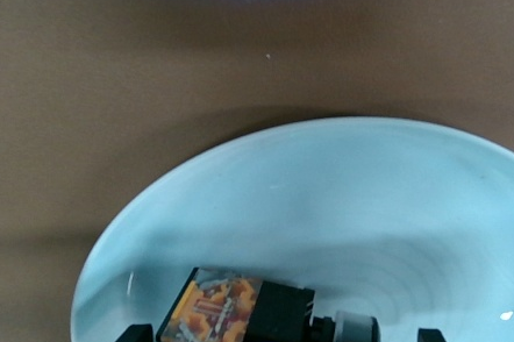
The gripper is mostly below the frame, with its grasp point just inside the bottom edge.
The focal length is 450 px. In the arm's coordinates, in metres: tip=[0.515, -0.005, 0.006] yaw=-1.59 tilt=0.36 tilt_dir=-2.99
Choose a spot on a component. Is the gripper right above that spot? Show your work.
Component: pixel (240, 336)
Going straight down, the gripper lands at: (289, 339)
Gap right in the image ≈ -0.014 m
Gap up in the image ≈ 0.023 m
Image right, in the arm's axes = (cos(yaw), sin(yaw)) = (cos(-1.59), sin(-1.59)) = (-0.019, -1.000)
Image up, in the arm's axes = (-sin(yaw), cos(yaw)) = (1.000, -0.019)
Move = gap right × image right + gap up × image up = -0.014 × (-0.019, -1.000) + 0.023 × (1.000, -0.019) = (0.023, 0.014) m
Goal = tip + move = (0.515, -0.005) + (0.023, 0.014) = (0.538, 0.009) m
Length of the move = √(0.023² + 0.014²) = 0.027 m
Lined up (within 0.02 m)? 0.027 ≥ 0.02, so no
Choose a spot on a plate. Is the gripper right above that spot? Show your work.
Plate: pixel (415, 225)
Going straight down, the gripper lands at: (289, 339)
Gap right in the image ≈ 0.045 m
Gap up in the image ≈ 0.041 m
Image right, in the arm's axes = (cos(yaw), sin(yaw)) = (cos(-1.59), sin(-1.59)) = (-0.019, -1.000)
Image up, in the arm's axes = (-sin(yaw), cos(yaw)) = (1.000, -0.019)
Move = gap right × image right + gap up × image up = 0.045 × (-0.019, -1.000) + 0.041 × (1.000, -0.019) = (0.040, -0.046) m
Goal = tip + move = (0.515, -0.005) + (0.040, -0.046) = (0.555, -0.051) m
Length of the move = √(0.040² + (-0.046)²) = 0.061 m
Lined up (within 0.02 m)? 0.061 ≥ 0.02, so no
